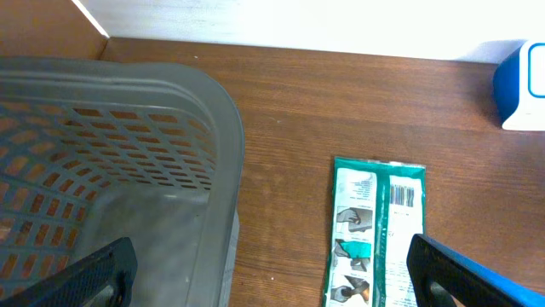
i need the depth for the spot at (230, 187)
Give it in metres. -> 0.155
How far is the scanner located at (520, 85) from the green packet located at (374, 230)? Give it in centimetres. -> 32.0
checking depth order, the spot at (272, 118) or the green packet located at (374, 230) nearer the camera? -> green packet located at (374, 230)
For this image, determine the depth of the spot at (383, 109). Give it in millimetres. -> 497
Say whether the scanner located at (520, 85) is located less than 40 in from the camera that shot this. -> yes
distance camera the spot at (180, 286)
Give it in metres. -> 0.402
